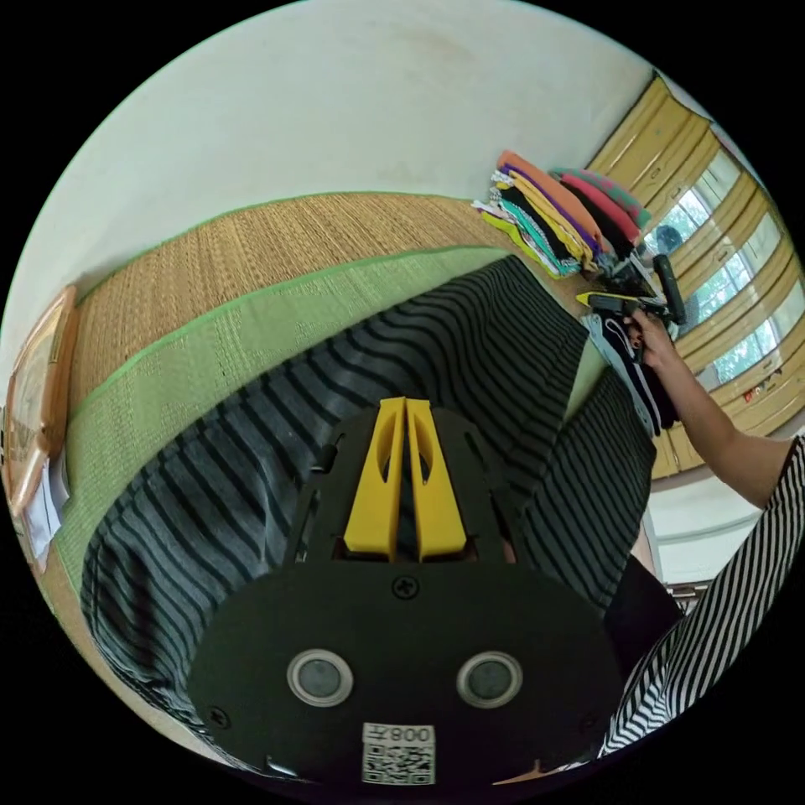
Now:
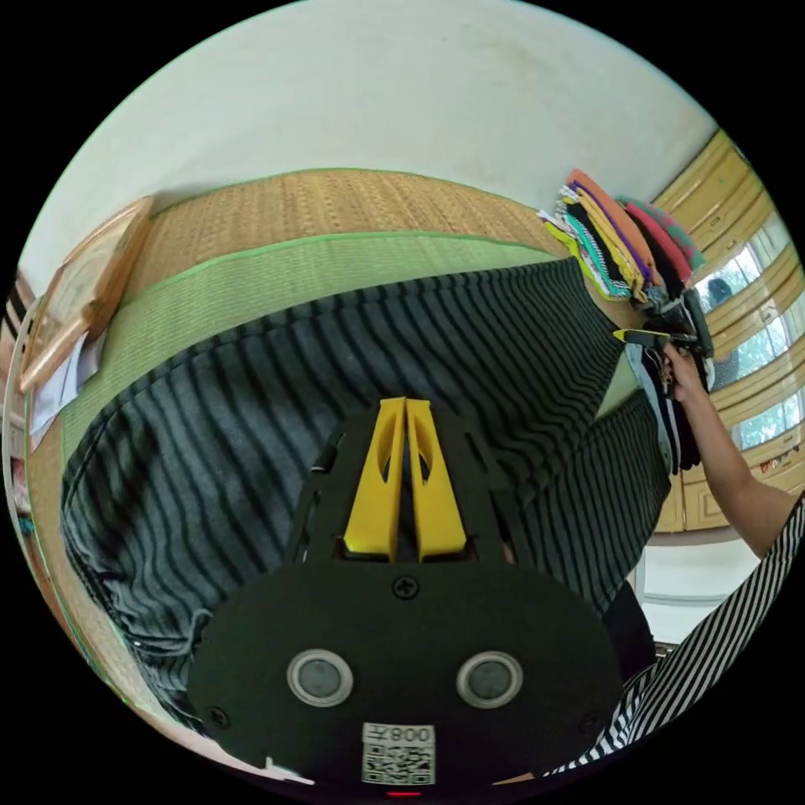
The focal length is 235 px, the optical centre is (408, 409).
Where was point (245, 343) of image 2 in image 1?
[191, 454]
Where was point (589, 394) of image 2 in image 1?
[559, 400]
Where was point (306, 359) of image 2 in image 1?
[255, 458]
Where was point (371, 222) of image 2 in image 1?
[294, 265]
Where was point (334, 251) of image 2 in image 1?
[258, 314]
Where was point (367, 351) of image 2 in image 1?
[315, 433]
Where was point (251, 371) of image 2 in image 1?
[206, 484]
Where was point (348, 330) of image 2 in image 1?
[289, 414]
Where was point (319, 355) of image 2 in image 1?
[266, 450]
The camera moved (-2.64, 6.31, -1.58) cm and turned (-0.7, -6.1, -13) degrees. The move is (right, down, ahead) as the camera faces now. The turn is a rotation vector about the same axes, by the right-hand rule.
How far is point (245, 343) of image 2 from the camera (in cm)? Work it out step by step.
Same point in image 1: (191, 454)
Lens distortion: too large to triangulate
Depth ~ 20.3 cm
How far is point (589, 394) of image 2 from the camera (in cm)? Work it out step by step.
Same point in image 1: (559, 400)
Lens distortion: too large to triangulate
Depth ~ 30.8 cm
